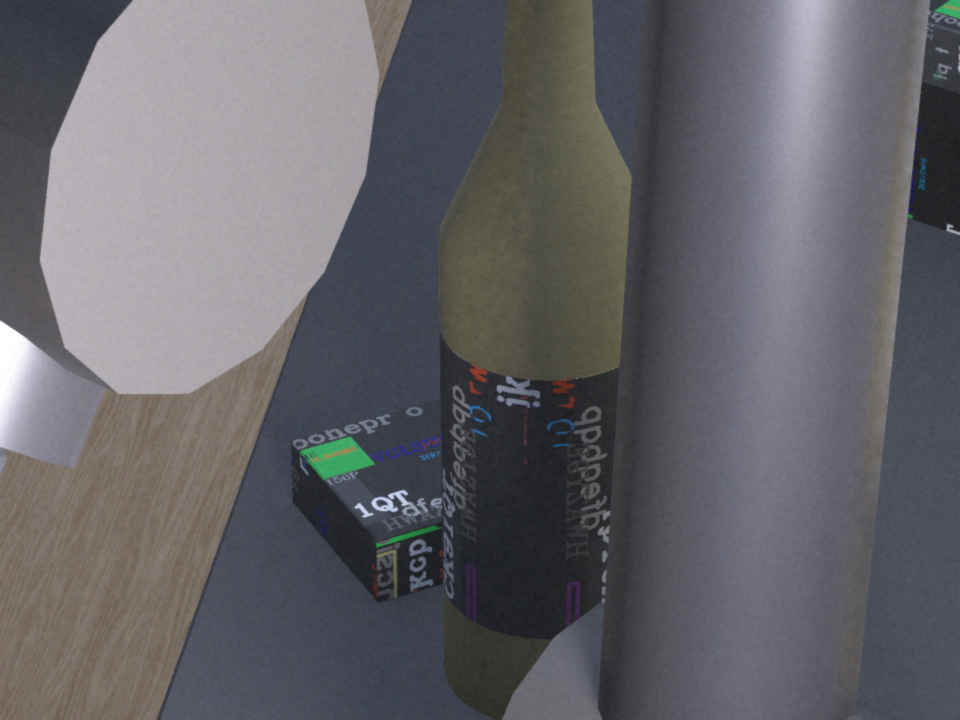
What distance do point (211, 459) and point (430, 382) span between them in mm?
1456

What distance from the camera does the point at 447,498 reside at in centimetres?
131.7

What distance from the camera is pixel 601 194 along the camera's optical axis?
1.244 metres

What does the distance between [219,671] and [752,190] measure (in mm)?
473

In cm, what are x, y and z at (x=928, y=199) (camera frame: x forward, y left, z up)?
(164.4, -20.1, 7.2)

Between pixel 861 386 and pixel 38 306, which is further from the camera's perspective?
pixel 861 386

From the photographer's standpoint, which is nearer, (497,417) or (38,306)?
(38,306)

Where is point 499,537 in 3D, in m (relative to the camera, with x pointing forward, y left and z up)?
(1.301, -0.007, -0.063)

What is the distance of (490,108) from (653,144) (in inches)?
30.61

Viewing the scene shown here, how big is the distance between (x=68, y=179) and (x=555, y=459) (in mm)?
595

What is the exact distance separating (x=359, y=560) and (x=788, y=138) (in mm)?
497

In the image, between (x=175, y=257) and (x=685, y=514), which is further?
(x=685, y=514)

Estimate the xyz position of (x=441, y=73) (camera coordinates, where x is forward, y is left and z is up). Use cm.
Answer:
(177.9, 1.9, 13.9)

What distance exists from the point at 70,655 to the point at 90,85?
2.095 m

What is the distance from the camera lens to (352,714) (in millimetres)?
1348

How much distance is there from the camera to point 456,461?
1.300 m

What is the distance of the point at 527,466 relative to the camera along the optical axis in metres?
1.281

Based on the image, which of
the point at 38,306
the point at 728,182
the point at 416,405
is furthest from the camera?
the point at 416,405

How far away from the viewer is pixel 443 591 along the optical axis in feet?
4.439

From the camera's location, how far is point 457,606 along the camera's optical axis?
1.334 meters

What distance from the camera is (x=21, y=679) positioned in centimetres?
273.1

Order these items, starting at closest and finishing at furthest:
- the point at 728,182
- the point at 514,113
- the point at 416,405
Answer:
the point at 728,182
the point at 514,113
the point at 416,405

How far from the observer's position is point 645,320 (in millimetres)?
997
